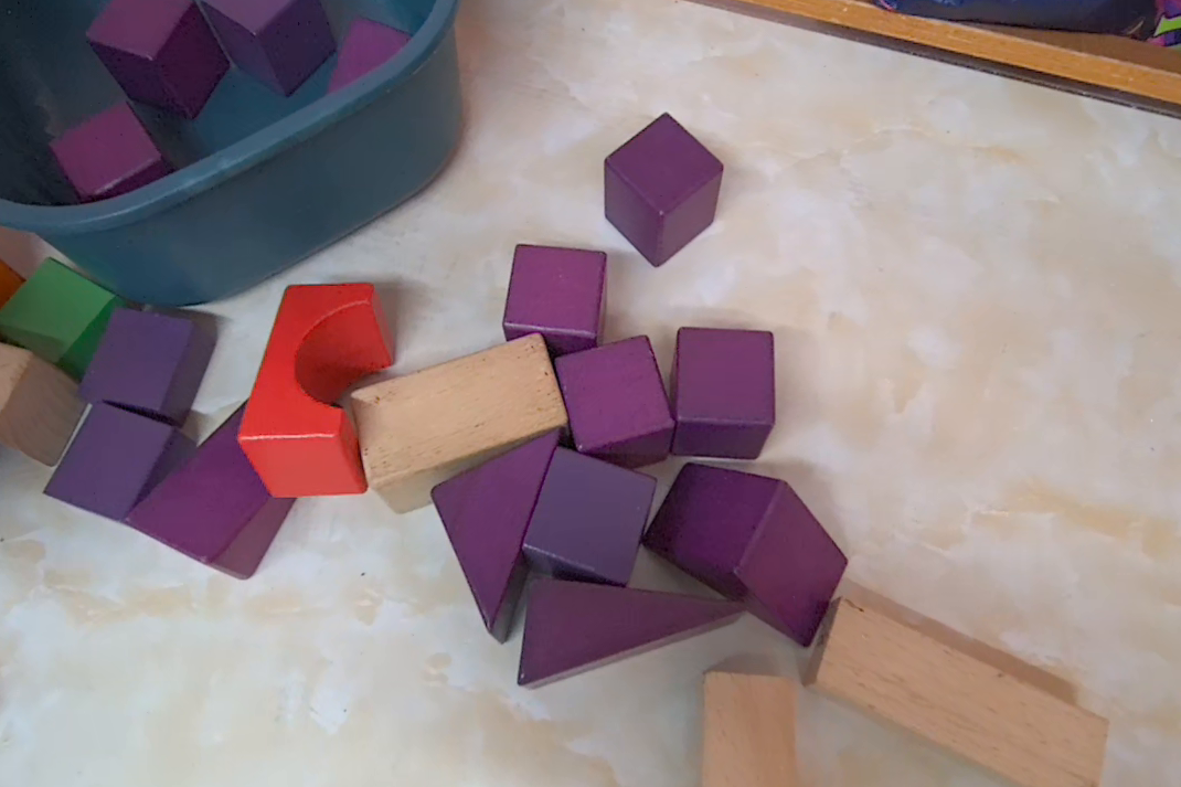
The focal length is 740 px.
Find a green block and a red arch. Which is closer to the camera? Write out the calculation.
Green block: at (54, 311), depth: about 24.6 cm
Red arch: at (318, 437), depth: about 20.1 cm
Comparison: 20.1 < 24.6
Closer to the camera: red arch
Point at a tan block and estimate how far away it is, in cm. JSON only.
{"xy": [461, 414], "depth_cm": 21.7}
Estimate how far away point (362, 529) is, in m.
0.234
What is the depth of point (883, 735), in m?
0.212
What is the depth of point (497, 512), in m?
0.206
